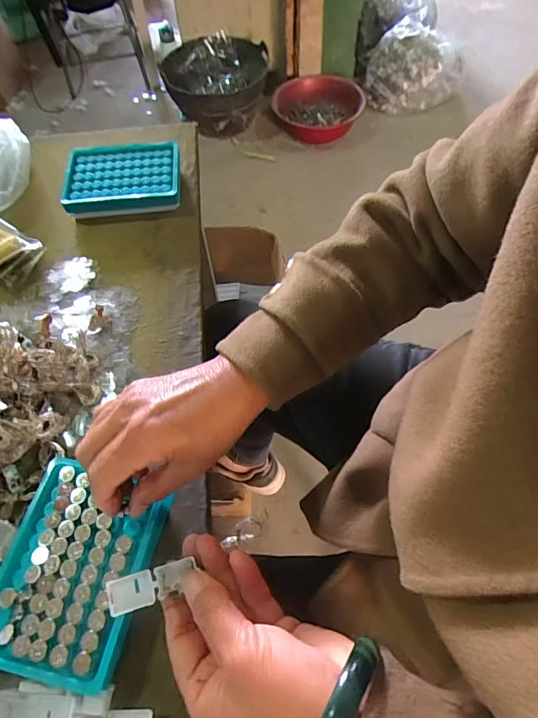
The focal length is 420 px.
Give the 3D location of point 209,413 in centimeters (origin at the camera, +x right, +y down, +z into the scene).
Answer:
(-3.8, 3.5, 27.2)

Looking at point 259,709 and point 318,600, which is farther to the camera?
point 318,600

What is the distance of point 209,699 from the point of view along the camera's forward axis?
216 mm

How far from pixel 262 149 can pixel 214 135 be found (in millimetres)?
197

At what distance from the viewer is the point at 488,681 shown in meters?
0.165

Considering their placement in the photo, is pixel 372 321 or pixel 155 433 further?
pixel 372 321

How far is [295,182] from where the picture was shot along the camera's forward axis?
1.583m

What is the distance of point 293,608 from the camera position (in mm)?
435

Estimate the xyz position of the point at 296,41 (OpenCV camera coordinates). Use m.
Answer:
(0.107, -1.235, 1.648)

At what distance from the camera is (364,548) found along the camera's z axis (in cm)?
35.9

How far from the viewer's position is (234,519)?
3.256ft

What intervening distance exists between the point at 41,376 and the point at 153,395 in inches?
6.10

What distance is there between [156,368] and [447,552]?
28.3 cm

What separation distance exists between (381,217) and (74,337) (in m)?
0.289

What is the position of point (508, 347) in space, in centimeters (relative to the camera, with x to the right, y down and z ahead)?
(9.9, -0.5, 17.5)

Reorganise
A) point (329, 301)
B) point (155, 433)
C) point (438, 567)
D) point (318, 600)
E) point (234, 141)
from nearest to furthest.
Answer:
point (438, 567), point (155, 433), point (329, 301), point (318, 600), point (234, 141)

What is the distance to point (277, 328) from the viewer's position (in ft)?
0.954

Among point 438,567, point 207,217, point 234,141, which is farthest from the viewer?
point 234,141

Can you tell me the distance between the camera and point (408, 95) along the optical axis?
5.521ft

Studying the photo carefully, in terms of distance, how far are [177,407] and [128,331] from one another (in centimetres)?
17.3

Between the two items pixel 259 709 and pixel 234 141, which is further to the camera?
pixel 234 141

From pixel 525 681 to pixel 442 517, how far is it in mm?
61

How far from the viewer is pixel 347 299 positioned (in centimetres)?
29.4
